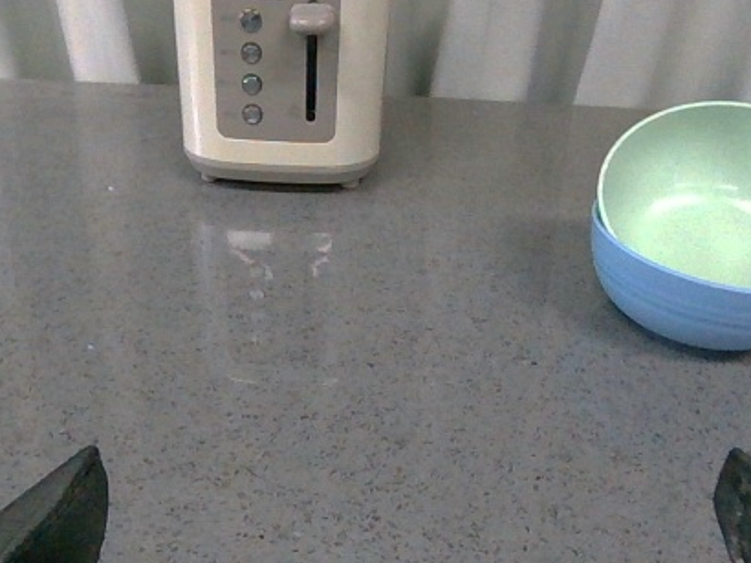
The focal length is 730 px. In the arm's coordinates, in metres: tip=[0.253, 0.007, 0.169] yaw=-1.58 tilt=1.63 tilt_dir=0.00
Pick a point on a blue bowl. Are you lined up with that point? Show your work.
Blue bowl: pixel (711, 294)
Where the gripper would land if lowered straight down: below the image
Gap right in the image ≈ 0.168 m
Gap up in the image ≈ 0.227 m
Image right, in the arm's axes = (cos(yaw), sin(yaw)) = (cos(-1.58), sin(-1.58)) = (-0.009, -1.000)
Image up, in the arm's axes = (-sin(yaw), cos(yaw)) = (1.000, -0.009)
Move = gap right × image right + gap up × image up = 0.168 × (-0.009, -1.000) + 0.227 × (1.000, -0.009) = (0.225, -0.170) m
Target = tip + move = (0.253, 0.007) + (0.225, -0.170) = (0.478, -0.163) m
Distance to move = √(0.225² + (-0.170)²) = 0.282 m
Lined up (within 0.02 m)? 0.282 ≥ 0.02, so no
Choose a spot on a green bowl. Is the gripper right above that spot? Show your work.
Green bowl: pixel (733, 195)
Where the gripper would land if lowered straight down: below the image
Gap right in the image ≈ 0.224 m
Gap up in the image ≈ 0.330 m
Image right, in the arm's axes = (cos(yaw), sin(yaw)) = (cos(-1.58), sin(-1.58)) = (-0.009, -1.000)
Image up, in the arm's axes = (-sin(yaw), cos(yaw)) = (1.000, -0.009)
Move = gap right × image right + gap up × image up = 0.224 × (-0.009, -1.000) + 0.330 × (1.000, -0.009) = (0.328, -0.227) m
Target = tip + move = (0.253, 0.007) + (0.328, -0.227) = (0.581, -0.220) m
Distance to move = √(0.328² + (-0.227)²) = 0.399 m
Lined up (within 0.02 m)? 0.399 ≥ 0.02, so no
